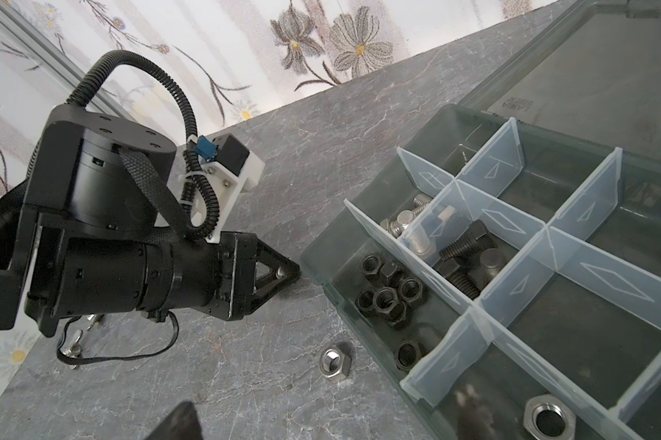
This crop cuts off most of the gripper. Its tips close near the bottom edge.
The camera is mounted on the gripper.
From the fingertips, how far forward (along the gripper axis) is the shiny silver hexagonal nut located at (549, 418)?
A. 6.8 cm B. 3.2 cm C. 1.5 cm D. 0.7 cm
A. 6.8 cm
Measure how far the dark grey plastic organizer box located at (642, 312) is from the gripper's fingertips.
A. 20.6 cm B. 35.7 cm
A. 20.6 cm
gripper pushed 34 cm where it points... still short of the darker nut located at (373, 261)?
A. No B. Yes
A. No
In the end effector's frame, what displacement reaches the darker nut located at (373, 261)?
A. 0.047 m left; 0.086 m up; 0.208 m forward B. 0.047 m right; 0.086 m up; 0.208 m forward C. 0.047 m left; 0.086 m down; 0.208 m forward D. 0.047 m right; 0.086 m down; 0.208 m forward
D. 0.047 m right; 0.086 m down; 0.208 m forward
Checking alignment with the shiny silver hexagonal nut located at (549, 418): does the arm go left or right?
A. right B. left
A. right
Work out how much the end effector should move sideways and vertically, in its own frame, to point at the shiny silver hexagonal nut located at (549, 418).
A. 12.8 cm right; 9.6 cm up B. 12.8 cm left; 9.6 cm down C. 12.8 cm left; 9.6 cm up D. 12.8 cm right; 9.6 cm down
D. 12.8 cm right; 9.6 cm down
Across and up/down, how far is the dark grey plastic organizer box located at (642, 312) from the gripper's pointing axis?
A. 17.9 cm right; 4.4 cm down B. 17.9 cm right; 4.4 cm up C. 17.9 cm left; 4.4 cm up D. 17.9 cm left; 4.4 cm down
A. 17.9 cm right; 4.4 cm down
